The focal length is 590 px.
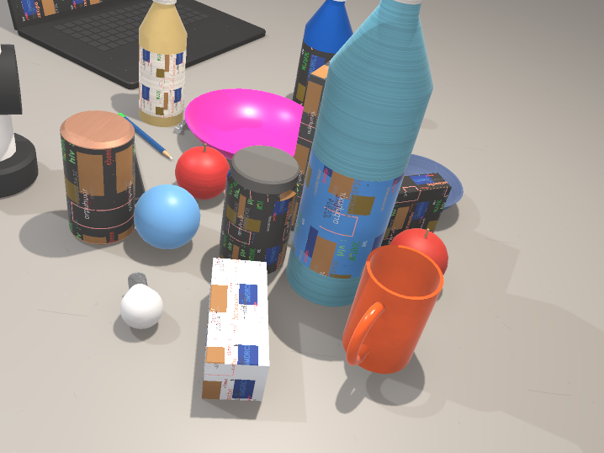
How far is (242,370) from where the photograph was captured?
1.545ft

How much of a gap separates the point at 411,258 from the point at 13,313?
0.358 metres

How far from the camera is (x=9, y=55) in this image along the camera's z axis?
1.918ft

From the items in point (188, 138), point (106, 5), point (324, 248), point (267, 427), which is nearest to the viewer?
point (267, 427)

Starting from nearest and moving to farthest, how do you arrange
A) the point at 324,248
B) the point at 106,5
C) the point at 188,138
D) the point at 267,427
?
the point at 267,427, the point at 324,248, the point at 188,138, the point at 106,5

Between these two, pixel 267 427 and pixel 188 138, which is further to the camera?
pixel 188 138

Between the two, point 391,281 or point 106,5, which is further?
point 106,5

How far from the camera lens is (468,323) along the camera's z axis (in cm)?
61.5

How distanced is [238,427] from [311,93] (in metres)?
0.316

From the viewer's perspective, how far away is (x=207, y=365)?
0.465 meters

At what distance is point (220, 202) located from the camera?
70.4cm

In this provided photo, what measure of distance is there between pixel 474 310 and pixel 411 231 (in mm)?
109

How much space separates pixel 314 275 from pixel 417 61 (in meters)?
0.227

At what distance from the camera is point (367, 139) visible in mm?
481

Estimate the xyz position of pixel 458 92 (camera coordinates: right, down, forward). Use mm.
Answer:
(285, -245, 1084)

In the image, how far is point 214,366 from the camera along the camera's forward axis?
466 mm

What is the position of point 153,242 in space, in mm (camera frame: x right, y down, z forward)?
(-148, 16, 596)

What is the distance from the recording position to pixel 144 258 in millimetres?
610

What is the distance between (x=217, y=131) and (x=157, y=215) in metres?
0.268

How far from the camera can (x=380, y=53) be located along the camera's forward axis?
0.453 m

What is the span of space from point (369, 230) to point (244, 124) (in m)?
0.368

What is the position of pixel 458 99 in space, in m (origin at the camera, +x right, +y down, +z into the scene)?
(0.278, -0.225, 1.058)
